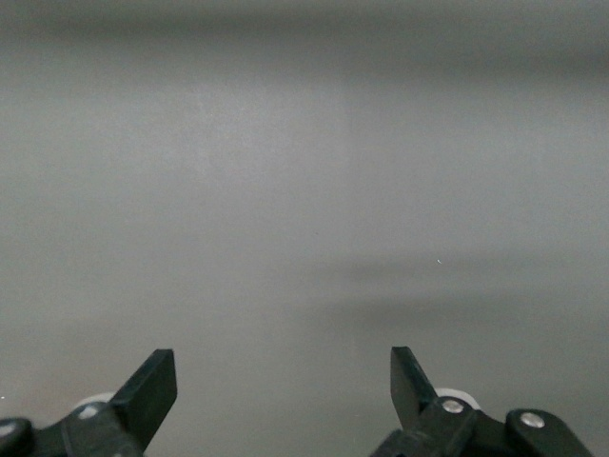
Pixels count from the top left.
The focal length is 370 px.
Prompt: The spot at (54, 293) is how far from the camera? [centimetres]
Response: 56.8 centimetres

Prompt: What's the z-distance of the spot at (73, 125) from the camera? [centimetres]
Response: 53.6 centimetres

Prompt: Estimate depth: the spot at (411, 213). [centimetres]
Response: 55.5 centimetres

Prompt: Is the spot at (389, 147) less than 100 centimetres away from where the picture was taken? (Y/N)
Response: Y

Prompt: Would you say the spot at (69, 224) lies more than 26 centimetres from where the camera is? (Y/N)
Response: Y

